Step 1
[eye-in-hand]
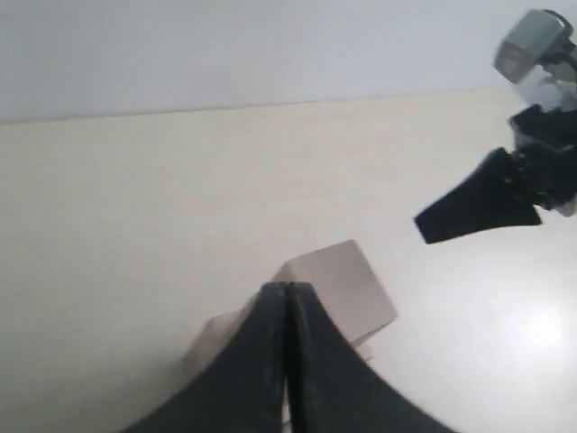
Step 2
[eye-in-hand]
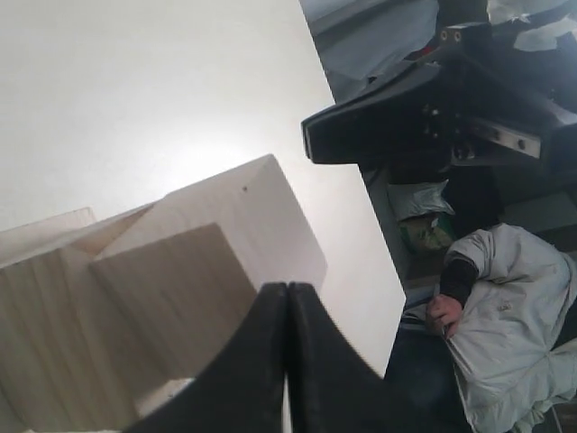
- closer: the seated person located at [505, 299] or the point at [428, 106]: the point at [428, 106]
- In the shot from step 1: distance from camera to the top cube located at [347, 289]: 8.9 inches
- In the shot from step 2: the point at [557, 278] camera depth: 45.8 inches
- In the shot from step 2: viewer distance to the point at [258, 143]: 21.1 inches
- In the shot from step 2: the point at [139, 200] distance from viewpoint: 13.7 inches
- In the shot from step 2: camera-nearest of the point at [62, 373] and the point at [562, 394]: the point at [62, 373]
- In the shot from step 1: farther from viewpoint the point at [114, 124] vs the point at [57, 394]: the point at [114, 124]
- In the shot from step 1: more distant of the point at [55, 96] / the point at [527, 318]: the point at [527, 318]
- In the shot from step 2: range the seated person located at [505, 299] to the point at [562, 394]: 9.9 inches
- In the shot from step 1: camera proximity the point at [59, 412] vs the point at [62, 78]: the point at [59, 412]
